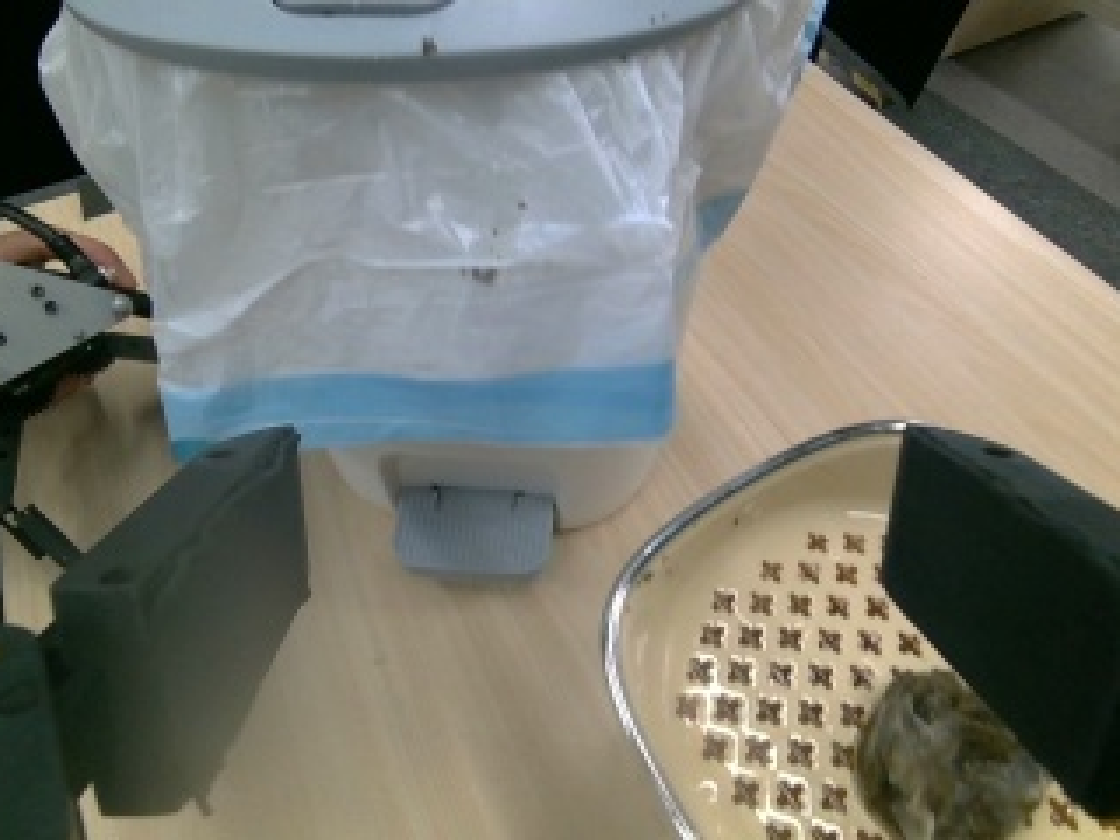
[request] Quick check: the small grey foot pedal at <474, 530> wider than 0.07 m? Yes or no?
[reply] No.
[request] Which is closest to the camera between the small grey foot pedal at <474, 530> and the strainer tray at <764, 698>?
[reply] It's the strainer tray.
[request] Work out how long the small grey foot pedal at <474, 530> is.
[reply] That's around 6.7 cm.
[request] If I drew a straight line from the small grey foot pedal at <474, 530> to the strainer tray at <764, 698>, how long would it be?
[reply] It's about 15.0 cm.
